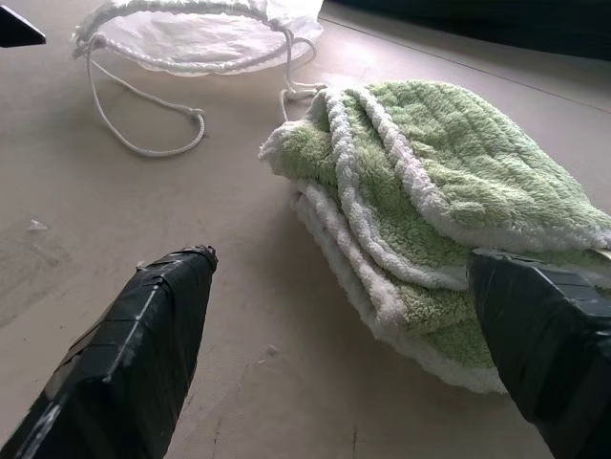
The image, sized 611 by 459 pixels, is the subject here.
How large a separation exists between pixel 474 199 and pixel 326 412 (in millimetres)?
97

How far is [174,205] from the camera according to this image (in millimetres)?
212

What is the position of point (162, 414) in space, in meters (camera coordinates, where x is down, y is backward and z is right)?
(0.034, -0.068, -0.024)

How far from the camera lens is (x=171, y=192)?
0.719ft

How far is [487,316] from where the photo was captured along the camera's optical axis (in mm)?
87

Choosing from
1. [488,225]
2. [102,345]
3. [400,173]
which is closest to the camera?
[102,345]

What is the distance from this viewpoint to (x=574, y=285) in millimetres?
68

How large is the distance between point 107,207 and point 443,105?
0.184m

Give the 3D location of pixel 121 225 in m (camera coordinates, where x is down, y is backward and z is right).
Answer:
(-0.001, -0.203, -0.094)

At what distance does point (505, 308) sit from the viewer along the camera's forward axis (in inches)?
3.18

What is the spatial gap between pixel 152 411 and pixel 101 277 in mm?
136

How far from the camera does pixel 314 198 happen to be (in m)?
0.174

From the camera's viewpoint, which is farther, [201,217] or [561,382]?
[201,217]

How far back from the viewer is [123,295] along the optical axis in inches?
2.69

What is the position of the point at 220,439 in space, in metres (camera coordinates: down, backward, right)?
(0.075, -0.131, -0.027)

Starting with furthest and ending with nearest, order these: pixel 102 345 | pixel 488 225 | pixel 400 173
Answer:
pixel 400 173, pixel 488 225, pixel 102 345

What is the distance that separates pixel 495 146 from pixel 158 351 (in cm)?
16.2

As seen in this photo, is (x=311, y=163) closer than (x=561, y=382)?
No

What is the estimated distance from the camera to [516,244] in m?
0.123

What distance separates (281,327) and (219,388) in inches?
1.35

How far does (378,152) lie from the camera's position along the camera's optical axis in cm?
16.0

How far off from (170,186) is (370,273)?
137mm
